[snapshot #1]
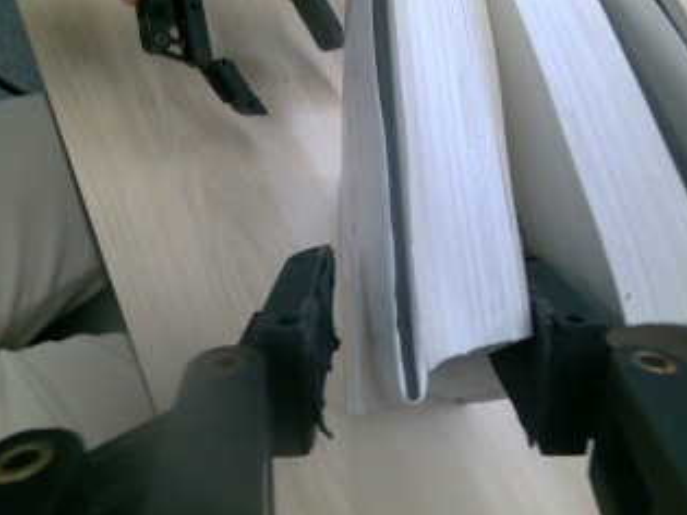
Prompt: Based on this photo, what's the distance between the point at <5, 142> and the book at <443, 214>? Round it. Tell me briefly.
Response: Around 43 centimetres, point to point.

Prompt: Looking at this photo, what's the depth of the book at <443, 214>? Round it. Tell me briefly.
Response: Somewhere near 9 centimetres.

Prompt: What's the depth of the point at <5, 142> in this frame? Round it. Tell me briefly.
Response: Its depth is about 40 centimetres.

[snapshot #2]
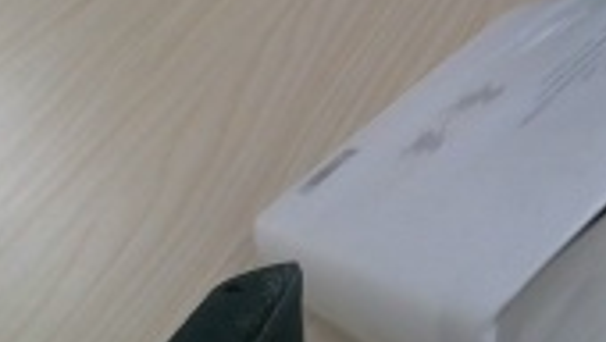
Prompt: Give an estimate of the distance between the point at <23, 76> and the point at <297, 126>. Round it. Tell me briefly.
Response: My estimate is 16 centimetres.

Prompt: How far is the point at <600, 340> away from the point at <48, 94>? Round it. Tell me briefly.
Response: approx 36 centimetres

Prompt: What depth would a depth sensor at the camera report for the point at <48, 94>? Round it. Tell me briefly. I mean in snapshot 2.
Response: It's 44 centimetres away.

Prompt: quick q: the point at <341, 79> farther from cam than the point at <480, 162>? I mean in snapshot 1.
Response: yes

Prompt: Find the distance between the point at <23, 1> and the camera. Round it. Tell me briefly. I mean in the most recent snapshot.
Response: Depth: 50 centimetres.

